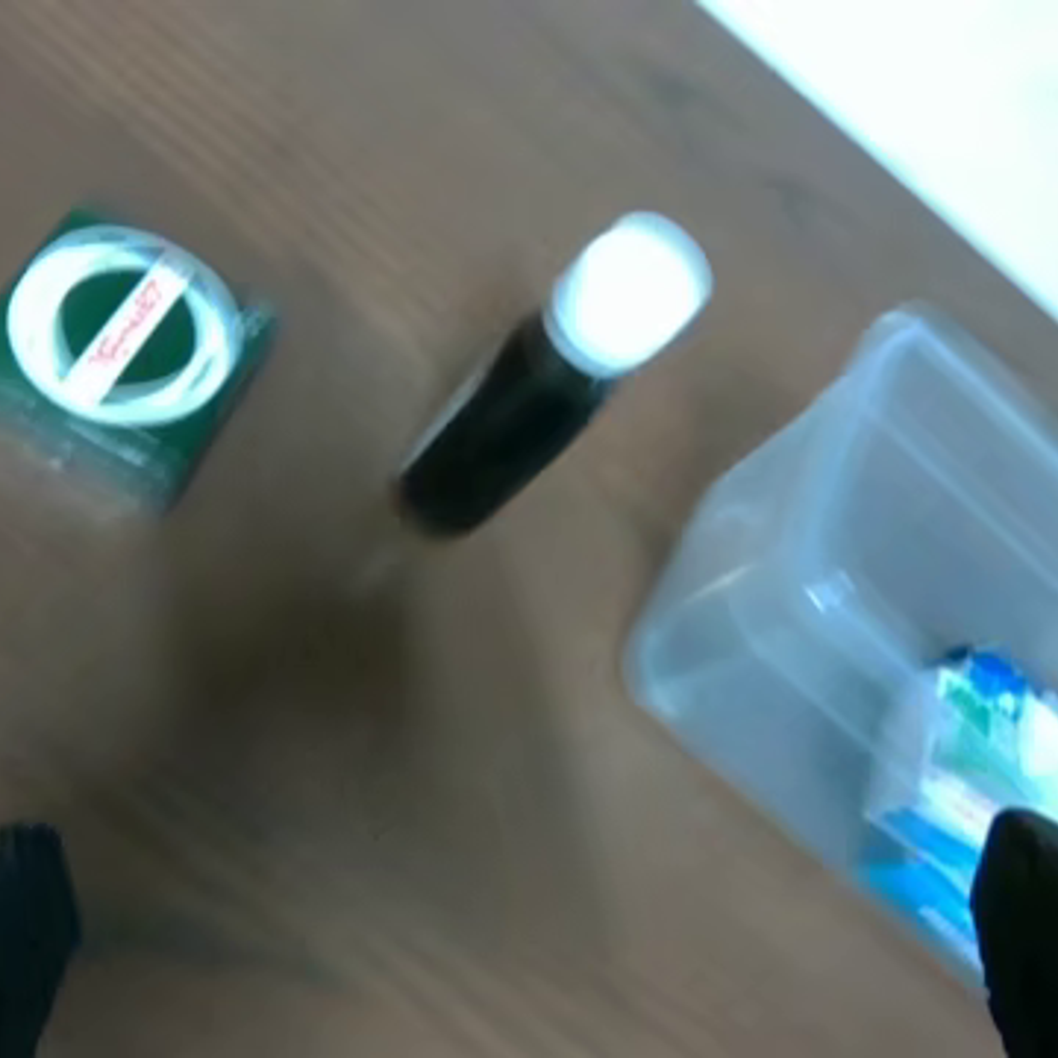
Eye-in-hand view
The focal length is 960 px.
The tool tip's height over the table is 17 cm.
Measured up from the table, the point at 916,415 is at 8 cm.
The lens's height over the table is 26 cm.
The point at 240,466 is 0 cm above the table.
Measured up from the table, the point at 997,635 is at 4 cm.
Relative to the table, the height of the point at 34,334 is 3 cm.
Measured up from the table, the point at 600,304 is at 11 cm.
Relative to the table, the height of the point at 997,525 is 7 cm.
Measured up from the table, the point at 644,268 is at 11 cm.
